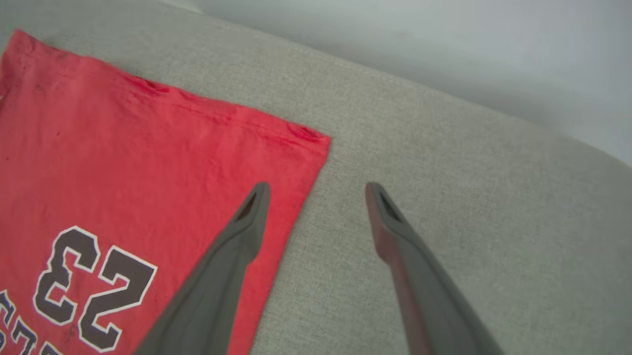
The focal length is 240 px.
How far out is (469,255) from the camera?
19.7cm

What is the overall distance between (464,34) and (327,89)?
20.6cm

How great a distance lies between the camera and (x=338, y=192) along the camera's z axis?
0.656 feet

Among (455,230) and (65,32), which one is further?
(65,32)

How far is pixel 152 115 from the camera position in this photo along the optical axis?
0.680 ft

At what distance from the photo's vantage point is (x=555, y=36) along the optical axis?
24.2 centimetres

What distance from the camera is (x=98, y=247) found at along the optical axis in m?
0.190

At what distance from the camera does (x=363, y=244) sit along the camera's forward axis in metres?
0.195

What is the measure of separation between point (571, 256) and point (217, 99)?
1.125 ft

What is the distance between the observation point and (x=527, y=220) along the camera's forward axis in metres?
0.203

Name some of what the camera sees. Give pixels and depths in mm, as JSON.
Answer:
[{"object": "numerals", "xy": [133, 281], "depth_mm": 187}]

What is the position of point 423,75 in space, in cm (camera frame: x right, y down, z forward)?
(17.3, -16.0, 38.3)

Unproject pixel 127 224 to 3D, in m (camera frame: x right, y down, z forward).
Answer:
(-0.154, 0.040, 0.193)

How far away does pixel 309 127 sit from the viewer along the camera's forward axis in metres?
0.209

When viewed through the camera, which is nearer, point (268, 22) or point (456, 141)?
point (456, 141)

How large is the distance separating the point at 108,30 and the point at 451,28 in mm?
374

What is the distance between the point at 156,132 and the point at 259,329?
0.184 m
